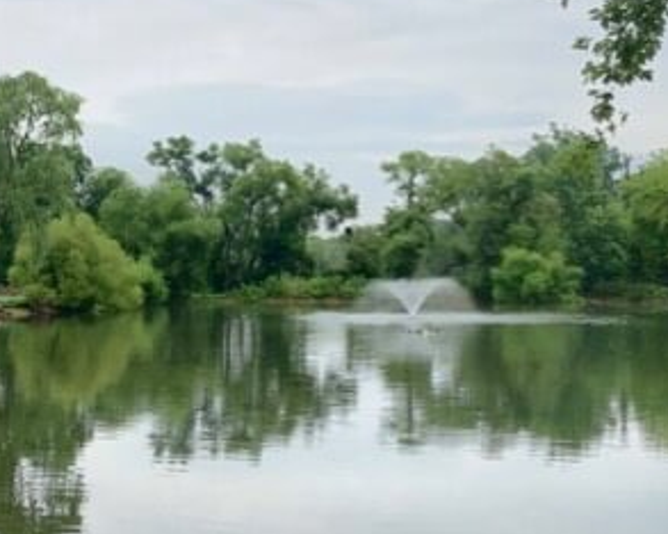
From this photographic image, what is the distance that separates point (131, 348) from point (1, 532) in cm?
2618

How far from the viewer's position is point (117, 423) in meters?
18.5

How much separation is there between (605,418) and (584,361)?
1202 cm

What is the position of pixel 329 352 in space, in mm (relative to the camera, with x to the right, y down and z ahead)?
(-155, 2626, 35503)

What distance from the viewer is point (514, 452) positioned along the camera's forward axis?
15.9m

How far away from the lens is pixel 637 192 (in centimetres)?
894

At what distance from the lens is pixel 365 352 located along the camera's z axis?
35.3 m

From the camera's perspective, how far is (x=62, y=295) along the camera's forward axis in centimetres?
6017

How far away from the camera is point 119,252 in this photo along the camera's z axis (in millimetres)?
64960

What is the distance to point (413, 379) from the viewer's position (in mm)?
26272

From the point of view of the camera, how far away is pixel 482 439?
56.1ft

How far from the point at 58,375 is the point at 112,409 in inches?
293

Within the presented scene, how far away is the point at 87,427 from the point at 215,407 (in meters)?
3.35

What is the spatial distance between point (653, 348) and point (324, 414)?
64.2 ft

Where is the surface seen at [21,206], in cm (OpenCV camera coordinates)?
(-1604, -307, 5962)

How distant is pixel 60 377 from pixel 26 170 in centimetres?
3589

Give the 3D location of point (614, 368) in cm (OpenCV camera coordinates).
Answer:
(696, 256, 2939)

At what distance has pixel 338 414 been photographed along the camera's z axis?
20.0m
